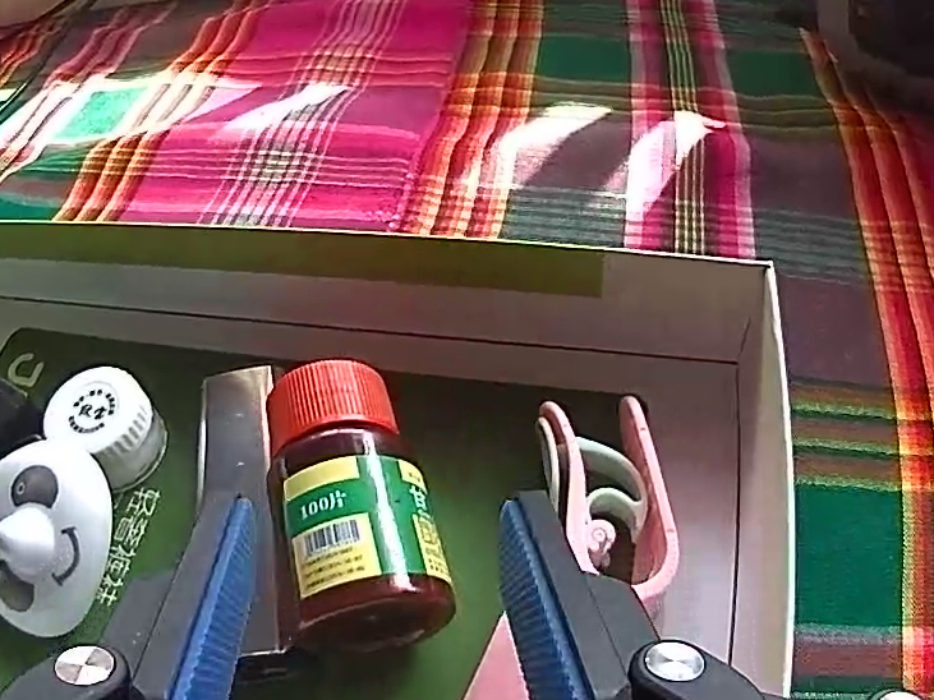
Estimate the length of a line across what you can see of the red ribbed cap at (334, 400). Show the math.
Real size ≈ 2.6 cm
Edges: (266, 413), (388, 390)
Apparent size = sqrt((388 - 266)^2 + (413 - 390)^2) = 124 px
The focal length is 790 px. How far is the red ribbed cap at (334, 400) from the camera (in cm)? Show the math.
Distance from the camera = focal length * real size / apparent size = 790 * 2.6 / 124 = 16.6 cm
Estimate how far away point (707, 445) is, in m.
0.17
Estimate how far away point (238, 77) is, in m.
0.32
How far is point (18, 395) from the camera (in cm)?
18.8
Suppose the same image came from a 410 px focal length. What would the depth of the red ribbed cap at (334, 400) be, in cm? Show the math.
Distance from the camera = focal length * real size / apparent size = 410 * 2.6 / 124 = 8.6 cm
